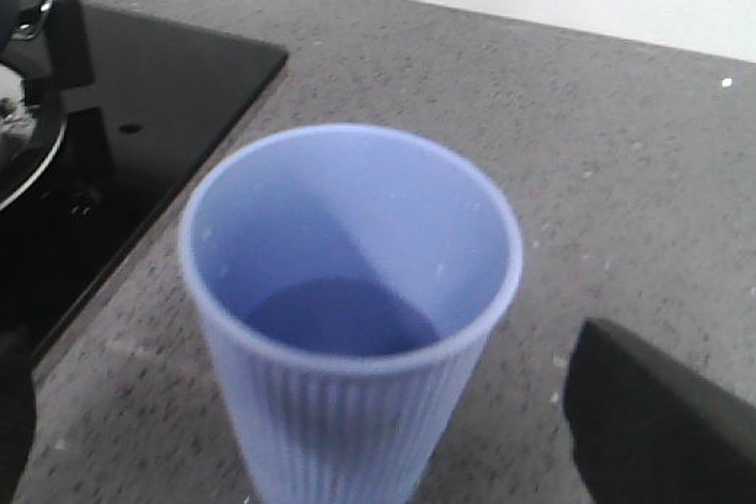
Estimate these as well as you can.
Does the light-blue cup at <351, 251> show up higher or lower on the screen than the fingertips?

higher

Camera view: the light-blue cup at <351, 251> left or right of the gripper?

right

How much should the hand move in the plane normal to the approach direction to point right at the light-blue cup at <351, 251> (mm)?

right: 15, down: 28

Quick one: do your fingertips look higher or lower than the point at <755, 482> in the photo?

higher

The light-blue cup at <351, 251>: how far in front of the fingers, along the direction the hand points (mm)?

105

